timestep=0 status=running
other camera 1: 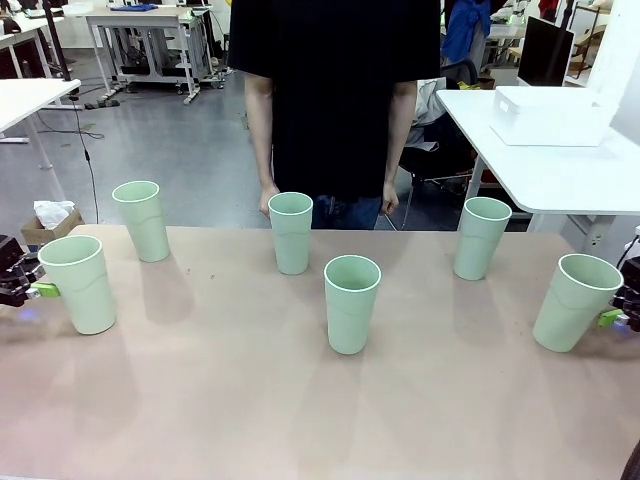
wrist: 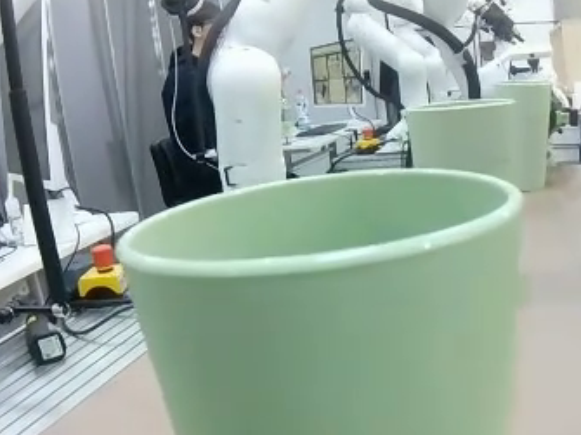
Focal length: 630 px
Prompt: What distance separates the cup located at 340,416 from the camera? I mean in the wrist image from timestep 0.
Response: 10.6 centimetres

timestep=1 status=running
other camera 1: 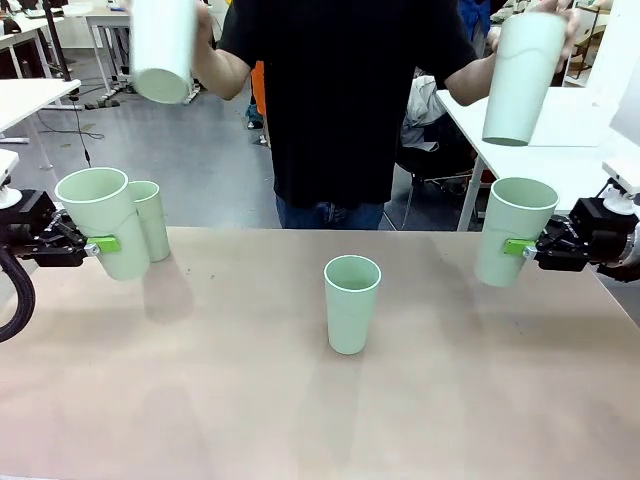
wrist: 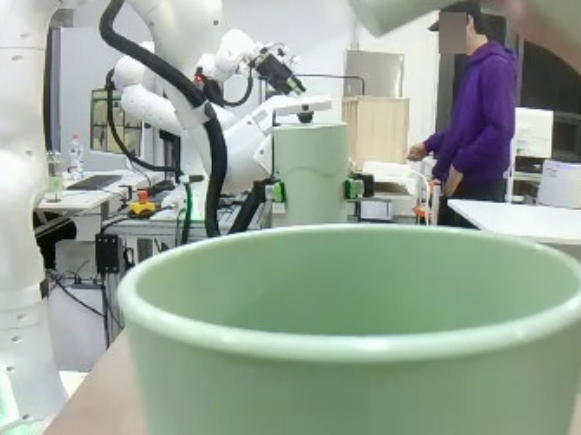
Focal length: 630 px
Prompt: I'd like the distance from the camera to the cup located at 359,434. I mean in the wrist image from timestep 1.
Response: 6.7 centimetres

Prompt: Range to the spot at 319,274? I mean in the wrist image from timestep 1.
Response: 13.4 centimetres

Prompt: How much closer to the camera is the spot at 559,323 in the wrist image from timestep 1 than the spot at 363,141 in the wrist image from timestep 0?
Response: 261.2 centimetres

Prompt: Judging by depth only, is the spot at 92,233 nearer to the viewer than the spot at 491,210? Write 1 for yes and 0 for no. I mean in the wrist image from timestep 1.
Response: 0

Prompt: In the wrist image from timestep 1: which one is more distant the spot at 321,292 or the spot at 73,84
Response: the spot at 73,84

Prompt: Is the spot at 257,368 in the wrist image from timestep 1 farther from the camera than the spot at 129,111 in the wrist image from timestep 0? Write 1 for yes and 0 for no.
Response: 0

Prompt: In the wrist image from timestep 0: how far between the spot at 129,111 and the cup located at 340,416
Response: 437.6 centimetres

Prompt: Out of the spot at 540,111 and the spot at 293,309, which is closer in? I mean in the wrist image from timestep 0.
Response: the spot at 293,309

